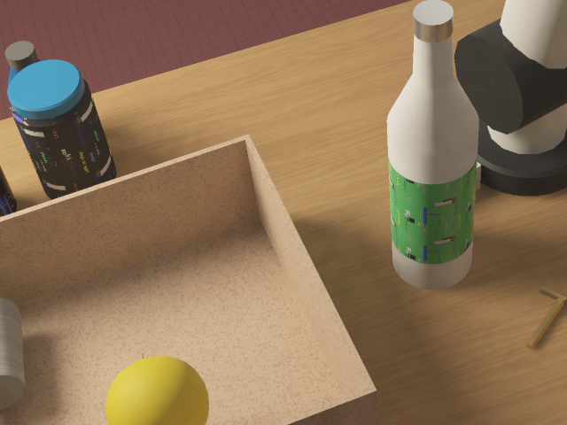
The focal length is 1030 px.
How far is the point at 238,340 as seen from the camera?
3.152 feet

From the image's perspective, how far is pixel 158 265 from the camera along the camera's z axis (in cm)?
102.9

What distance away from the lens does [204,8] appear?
2293mm

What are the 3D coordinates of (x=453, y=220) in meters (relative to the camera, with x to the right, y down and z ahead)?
(0.148, 0.007, 0.904)

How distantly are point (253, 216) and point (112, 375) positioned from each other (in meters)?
0.216

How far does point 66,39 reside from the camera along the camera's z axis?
89.49 inches

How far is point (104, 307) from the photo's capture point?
1002mm

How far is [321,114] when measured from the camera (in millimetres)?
1147

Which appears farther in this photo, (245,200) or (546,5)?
(245,200)

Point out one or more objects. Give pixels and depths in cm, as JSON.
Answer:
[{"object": "bottle", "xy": [432, 160], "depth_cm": 84.3}, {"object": "jar", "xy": [60, 127], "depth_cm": 100.6}]

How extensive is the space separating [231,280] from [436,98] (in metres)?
0.300

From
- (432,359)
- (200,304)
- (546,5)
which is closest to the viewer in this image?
(546,5)

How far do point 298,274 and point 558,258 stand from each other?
0.256 meters

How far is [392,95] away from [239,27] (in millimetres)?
1137

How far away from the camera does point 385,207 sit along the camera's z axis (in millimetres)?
1050

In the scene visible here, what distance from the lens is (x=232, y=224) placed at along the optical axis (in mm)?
1043

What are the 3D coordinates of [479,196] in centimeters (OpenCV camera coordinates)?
(19.8, -1.7, 104.7)

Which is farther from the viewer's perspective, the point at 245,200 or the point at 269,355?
the point at 245,200
